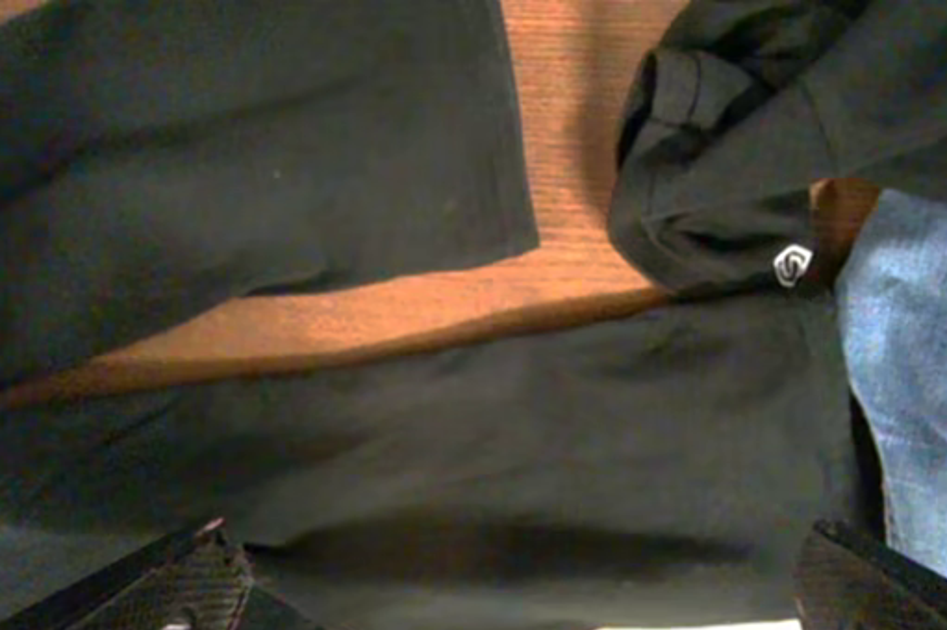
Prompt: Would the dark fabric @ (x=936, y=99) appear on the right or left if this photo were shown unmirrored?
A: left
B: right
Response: B

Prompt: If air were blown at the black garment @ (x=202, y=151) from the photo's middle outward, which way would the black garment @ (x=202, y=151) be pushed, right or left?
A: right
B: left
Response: B

